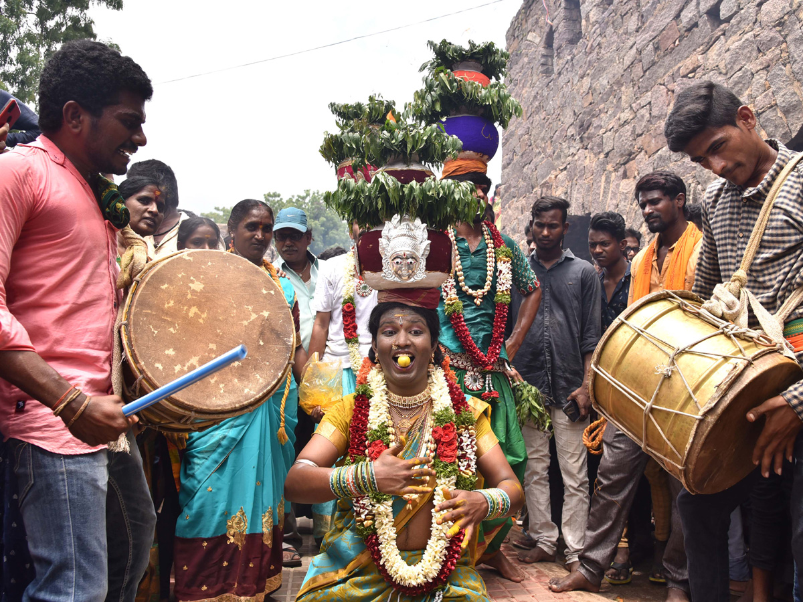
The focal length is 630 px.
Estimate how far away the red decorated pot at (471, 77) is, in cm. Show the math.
Edges: (452, 71), (490, 83)
Actual size ≈ 25.3 cm
Size in pixels = √((490 - 452)² + (83 - 71)²) = 40 px
Distance = focal length · actual size / size in pixels = 630 · 25.3 / 40 = 398.5 cm
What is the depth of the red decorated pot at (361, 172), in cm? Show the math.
Edges: (337, 168), (375, 172)
Actual size ≈ 22.7 cm
Size in pixels = √((375 - 337)² + (172 - 168)²) = 38 px
Distance = focal length · actual size / size in pixels = 630 · 22.7 / 38 = 376.3 cm
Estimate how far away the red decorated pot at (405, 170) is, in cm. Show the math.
Edges: (376, 172), (428, 168)
Actual size ≈ 27.1 cm
Size in pixels = √((428 - 376)² + (172 - 168)²) = 52 px
Distance = focal length · actual size / size in pixels = 630 · 27.1 / 52 = 328.3 cm
